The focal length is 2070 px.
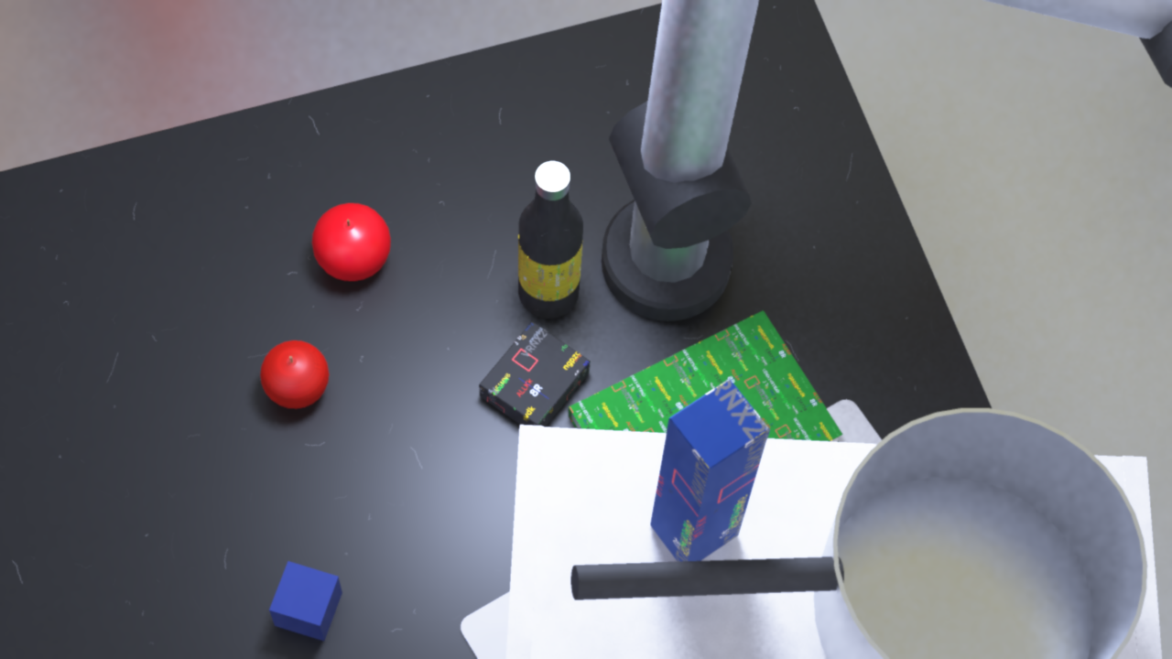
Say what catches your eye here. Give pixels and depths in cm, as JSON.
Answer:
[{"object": "pot", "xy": [949, 550], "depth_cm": 143.0}]

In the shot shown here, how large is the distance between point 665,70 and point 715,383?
391mm

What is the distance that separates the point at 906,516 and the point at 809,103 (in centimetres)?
78.8

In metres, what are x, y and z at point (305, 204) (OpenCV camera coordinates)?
(-0.280, -0.125, 2.072)

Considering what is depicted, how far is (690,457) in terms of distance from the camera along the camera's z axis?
1.26 m

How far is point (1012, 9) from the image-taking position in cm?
310.2

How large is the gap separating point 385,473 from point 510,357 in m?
0.16

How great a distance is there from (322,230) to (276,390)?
165mm

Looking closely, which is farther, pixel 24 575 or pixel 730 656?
pixel 24 575

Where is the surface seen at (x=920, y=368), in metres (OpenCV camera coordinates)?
(0.325, 0.038, 2.017)

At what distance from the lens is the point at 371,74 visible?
3019 mm

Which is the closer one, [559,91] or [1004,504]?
[1004,504]

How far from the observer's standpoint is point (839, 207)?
2.09 metres

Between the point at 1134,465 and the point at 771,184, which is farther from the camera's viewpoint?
the point at 771,184

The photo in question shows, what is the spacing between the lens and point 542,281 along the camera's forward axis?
1954 mm

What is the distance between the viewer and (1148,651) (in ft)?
4.62

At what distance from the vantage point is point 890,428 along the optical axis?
6.527 ft

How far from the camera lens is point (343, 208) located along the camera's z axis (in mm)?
1999
